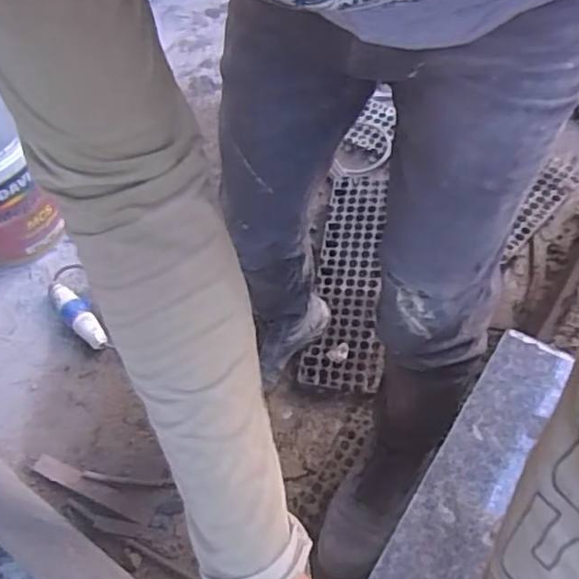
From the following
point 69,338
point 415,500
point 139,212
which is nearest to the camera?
point 139,212

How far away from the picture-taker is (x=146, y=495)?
1102 millimetres

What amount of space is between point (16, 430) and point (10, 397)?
86mm

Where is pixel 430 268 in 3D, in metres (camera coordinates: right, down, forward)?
(0.134, -0.021, 0.624)

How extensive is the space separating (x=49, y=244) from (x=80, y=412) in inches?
17.36

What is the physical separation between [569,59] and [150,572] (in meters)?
0.95

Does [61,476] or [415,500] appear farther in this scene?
[61,476]

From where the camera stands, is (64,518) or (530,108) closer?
(530,108)

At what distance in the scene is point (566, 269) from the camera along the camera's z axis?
136.5 cm

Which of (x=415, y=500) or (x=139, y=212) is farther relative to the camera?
(x=415, y=500)

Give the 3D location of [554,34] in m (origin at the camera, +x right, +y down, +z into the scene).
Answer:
(0.204, -0.200, 0.510)

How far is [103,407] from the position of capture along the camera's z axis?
120.6 centimetres

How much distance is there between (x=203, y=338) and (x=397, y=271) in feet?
1.09

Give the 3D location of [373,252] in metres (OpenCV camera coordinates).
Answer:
(0.170, -0.077, 1.334)

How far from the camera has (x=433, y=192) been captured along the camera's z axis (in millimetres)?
597

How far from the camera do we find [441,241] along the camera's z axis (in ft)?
2.01

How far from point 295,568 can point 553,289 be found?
111.1 centimetres

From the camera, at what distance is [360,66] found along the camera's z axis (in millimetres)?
561

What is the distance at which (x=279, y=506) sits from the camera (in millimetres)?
359

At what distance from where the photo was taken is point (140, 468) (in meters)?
1.14

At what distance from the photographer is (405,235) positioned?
62.5 cm

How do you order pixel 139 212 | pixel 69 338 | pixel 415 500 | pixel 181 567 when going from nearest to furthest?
pixel 139 212 → pixel 415 500 → pixel 181 567 → pixel 69 338

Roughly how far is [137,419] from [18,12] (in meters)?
1.03
